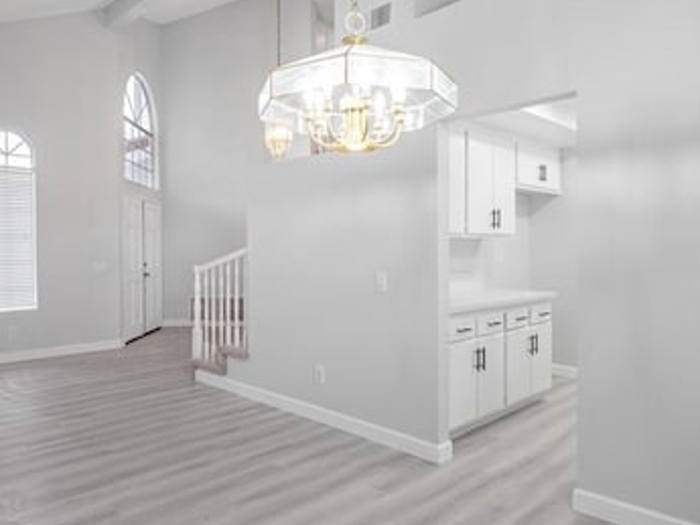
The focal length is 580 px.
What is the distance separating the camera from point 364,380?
413cm

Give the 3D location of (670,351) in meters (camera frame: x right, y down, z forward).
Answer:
(1.42, 0.40, 2.77)

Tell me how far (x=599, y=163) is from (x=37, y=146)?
20.7 ft

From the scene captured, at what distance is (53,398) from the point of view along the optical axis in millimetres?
4942

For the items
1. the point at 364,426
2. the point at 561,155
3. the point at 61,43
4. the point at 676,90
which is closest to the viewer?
the point at 676,90

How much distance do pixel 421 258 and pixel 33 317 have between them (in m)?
5.23

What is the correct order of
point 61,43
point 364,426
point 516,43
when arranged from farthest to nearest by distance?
point 61,43 > point 364,426 > point 516,43

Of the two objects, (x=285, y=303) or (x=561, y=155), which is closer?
(x=285, y=303)

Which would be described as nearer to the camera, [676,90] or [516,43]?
[676,90]

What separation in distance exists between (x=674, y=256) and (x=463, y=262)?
2.64 meters

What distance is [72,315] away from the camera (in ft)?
23.2

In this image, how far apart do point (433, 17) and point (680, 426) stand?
2.61 meters

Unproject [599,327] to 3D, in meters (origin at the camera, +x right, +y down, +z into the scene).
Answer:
(1.20, 0.32, 2.96)

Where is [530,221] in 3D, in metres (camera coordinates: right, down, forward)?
(1.82, -0.42, 6.15)

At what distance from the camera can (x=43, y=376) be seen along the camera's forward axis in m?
5.80

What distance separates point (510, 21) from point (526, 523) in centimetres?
262

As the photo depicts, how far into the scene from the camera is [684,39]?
270 cm

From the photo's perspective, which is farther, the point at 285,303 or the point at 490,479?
the point at 285,303

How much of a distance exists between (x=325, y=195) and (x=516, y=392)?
6.87 ft

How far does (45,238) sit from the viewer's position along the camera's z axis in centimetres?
679

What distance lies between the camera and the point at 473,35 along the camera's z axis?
11.3ft

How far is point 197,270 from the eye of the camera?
5.65 metres

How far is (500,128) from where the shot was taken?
452 cm
